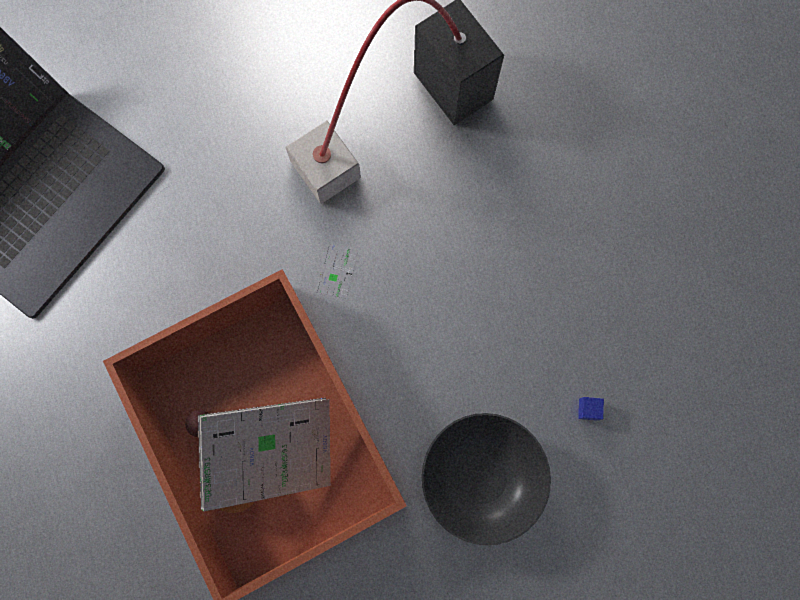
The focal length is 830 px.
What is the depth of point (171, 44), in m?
1.48
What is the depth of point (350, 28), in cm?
148.4
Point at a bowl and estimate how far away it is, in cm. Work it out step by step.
Location: (486, 479)
Edge pixels: (440, 433), (532, 525)
Span in pixels = sqrt((532 - 440)^2 + (525 - 433)^2) = 130 px
True span ≈ 19.5 cm
Distance = focal length * true span / span in pixels = 830 * 19.5 / 130 = 124.5 cm
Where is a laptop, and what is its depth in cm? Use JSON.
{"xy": [57, 181], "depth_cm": 140.9}
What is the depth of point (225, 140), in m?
1.44
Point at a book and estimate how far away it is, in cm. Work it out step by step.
Location: (263, 452)
Edge pixels: (200, 463), (329, 445)
Span in pixels = sqrt((329 - 200)^2 + (463 - 445)^2) = 130 px
True span ≈ 20.3 cm
Distance = focal length * true span / span in pixels = 830 * 20.3 / 130 = 129.6 cm
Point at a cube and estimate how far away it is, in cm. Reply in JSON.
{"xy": [591, 408], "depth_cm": 130.7}
